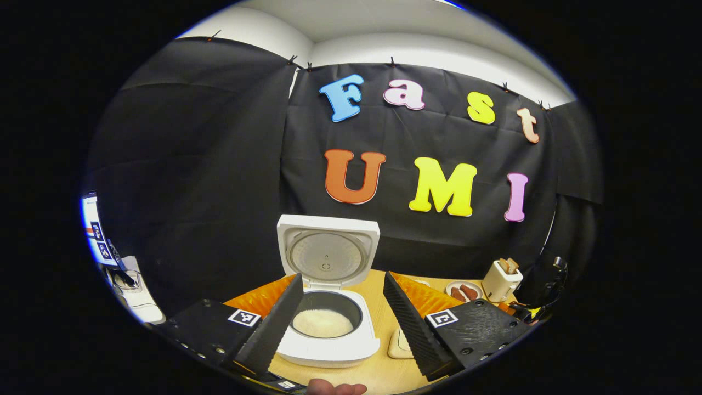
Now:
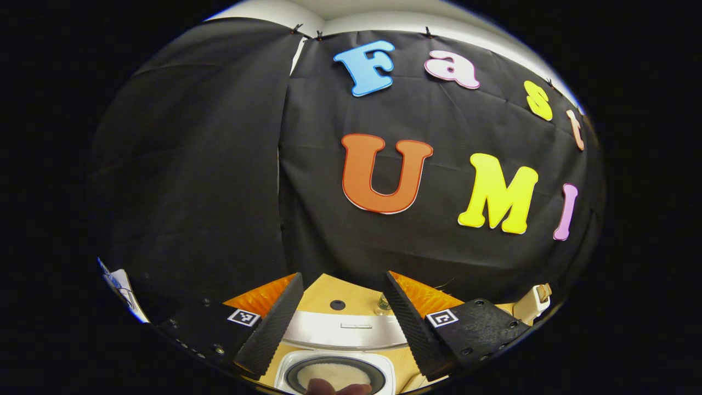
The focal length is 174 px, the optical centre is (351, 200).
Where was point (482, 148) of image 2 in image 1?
[424, 153]
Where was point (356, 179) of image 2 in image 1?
[334, 180]
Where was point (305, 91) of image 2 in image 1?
[299, 117]
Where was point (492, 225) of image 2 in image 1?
[438, 209]
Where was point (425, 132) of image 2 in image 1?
[381, 145]
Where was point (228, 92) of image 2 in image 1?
[244, 115]
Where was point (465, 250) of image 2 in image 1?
[419, 228]
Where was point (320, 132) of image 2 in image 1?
[309, 148]
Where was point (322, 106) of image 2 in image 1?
[310, 129]
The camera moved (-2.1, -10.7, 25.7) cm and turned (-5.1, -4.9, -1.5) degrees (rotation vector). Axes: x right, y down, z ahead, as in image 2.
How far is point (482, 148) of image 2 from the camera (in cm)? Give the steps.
Match in image 1: (424, 153)
Lens distortion: too large to triangulate
Depth by eye: about 43.7 cm
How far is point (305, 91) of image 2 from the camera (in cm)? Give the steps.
Match in image 1: (299, 117)
Lens distortion: too large to triangulate
Depth by eye: about 57.7 cm
